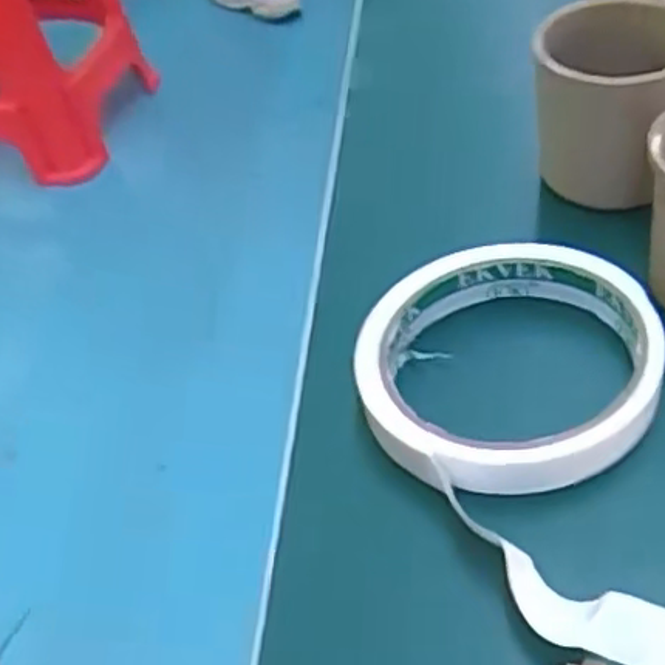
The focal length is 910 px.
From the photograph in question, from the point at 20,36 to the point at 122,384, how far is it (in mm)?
705

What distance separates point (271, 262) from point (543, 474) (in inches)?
66.34

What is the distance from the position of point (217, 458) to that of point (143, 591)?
1.121 feet

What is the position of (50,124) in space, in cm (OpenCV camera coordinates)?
(-43.1, -31.4, 157.8)

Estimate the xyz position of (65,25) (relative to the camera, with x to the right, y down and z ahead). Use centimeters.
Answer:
(-43.6, -50.3, 171.5)

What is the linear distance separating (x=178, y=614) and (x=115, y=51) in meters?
1.142

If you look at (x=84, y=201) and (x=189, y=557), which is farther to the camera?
(x=189, y=557)

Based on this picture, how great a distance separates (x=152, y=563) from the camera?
6.661ft

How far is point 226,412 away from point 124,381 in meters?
0.214

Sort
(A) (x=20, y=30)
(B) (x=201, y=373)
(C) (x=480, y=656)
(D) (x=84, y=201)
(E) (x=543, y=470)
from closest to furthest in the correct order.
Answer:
(C) (x=480, y=656)
(E) (x=543, y=470)
(A) (x=20, y=30)
(D) (x=84, y=201)
(B) (x=201, y=373)

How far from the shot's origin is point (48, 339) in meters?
1.938

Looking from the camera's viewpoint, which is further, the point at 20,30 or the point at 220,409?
the point at 220,409

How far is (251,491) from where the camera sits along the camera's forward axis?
1977 millimetres

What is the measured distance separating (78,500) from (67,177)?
0.744m

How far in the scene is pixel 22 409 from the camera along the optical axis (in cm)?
205.1

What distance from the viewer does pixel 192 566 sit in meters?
2.026

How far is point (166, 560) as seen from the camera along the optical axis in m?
2.039

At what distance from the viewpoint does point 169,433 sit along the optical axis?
78.40 inches

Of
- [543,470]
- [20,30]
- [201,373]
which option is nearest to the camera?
[543,470]

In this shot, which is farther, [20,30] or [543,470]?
[20,30]

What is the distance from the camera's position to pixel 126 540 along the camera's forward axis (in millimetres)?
2033

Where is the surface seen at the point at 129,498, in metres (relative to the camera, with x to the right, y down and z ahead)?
(-0.434, 0.366, 2.030)

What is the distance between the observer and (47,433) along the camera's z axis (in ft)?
6.736
